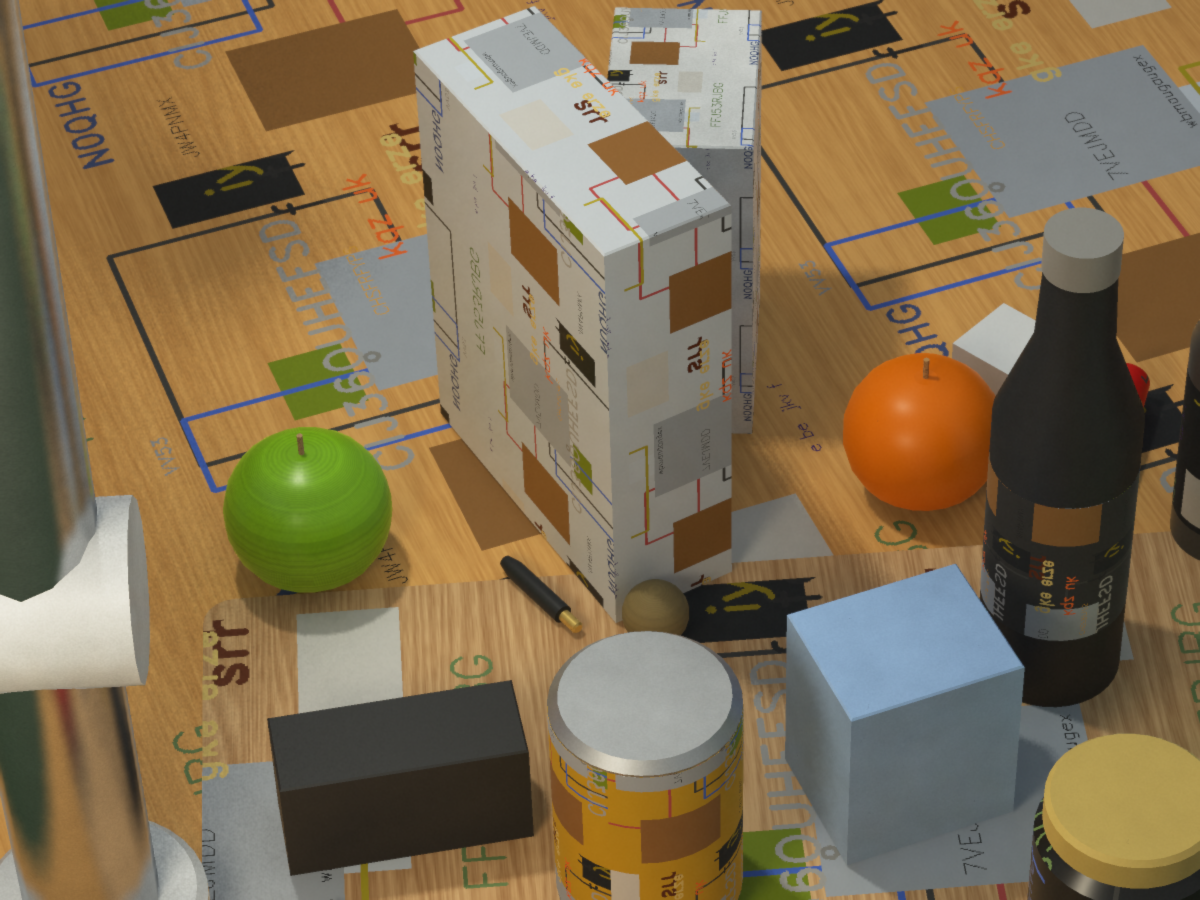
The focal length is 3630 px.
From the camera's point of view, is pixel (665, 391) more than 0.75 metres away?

yes

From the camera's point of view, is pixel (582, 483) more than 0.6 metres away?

yes

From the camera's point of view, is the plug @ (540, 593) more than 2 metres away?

no

